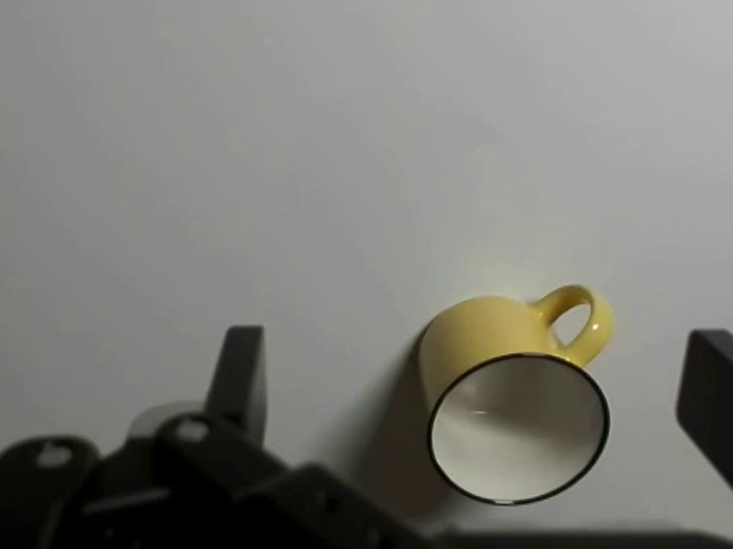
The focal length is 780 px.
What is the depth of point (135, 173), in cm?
43.6
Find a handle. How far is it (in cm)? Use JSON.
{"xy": [570, 297], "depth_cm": 43.9}
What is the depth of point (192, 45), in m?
0.41
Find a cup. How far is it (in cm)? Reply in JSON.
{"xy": [519, 426], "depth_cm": 48.4}
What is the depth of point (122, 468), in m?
0.12
